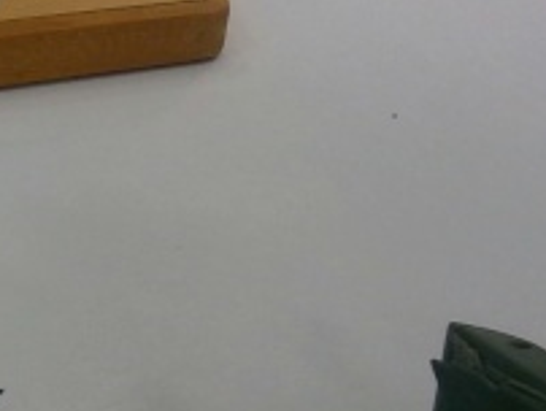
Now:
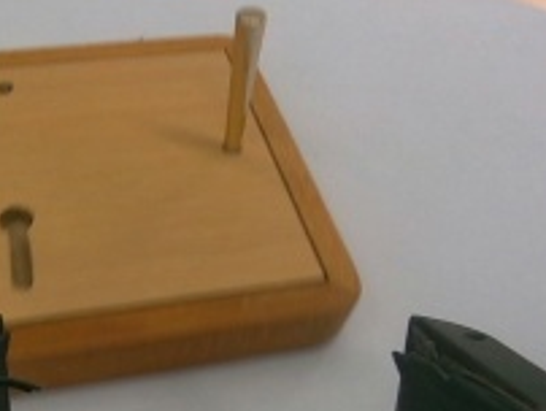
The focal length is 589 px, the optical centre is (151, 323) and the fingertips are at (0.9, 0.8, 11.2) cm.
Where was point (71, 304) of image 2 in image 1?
[25, 13]
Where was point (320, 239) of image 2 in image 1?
out of view
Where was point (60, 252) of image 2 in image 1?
out of view
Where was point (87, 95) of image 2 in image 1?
out of view
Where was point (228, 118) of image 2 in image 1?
out of view
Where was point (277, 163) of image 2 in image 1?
out of view
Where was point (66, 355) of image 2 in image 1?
[22, 43]
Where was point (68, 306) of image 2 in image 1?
[23, 15]
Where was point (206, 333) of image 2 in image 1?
[120, 31]
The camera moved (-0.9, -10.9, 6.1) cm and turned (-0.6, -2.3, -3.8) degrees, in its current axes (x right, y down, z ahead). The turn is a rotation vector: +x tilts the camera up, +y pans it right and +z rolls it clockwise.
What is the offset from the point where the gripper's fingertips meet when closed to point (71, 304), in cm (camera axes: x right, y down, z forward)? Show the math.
Match in image 1: (25, 13)
Lens distortion: small
Corrected for the turn = (25, 13) rotated by (0.6, 2.3, 3.8) degrees = (70, 0)
Disparity in y = 0 − 304 = -304 px
Pixels from centre = 0 − 323 = -323 px
Depth = (focal length × move down − pixels from centre × move ahead) ÷ disparity = (589 × (-10.9) − (-323) × 6.1) ÷ (-304) = (-6420.1 − (-1970.3)) ÷ (-304) = -4449.8 ÷ (-304) = 14.6 cm
Right of the camera = (x − centre x) × depth ÷ focal length = (71 − 151) × 14.6 ÷ 589 = -2.0 cm
Down from the camera = (y − centre y) × depth ÷ focal length = (304 − 323) × 14.6 ÷ 589 = -0.5 cm
Offset = (right, down, depth) − fingertips = (-2.0, -0.5, 14.6) − (0.9, 0.8, 11.2) = (-2.9, -1.3, 3.4) cm
Would the fingertips close on that exact spot? no
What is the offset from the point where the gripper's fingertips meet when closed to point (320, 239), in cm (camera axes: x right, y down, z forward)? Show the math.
Match in image 1: out of view, so can't triangulate
Estimated depth ≈ 15.8 cm
Right of the camera = (x − centre x) × depth ÷ focal length = (320 − 151) × 15.8 ÷ 589 = 4.5 cm
Down from the camera = (y − centre y) × depth ÷ focal length = (239 − 323) × 15.8 ÷ 589 = -2.3 cm
Offset = (right, down, depth) − fingertips = (4.5, -2.3, 15.8) − (0.9, 0.8, 11.2) = (3.6, -3.1, 4.6) cm
Would the fingertips close on that exact spot? no
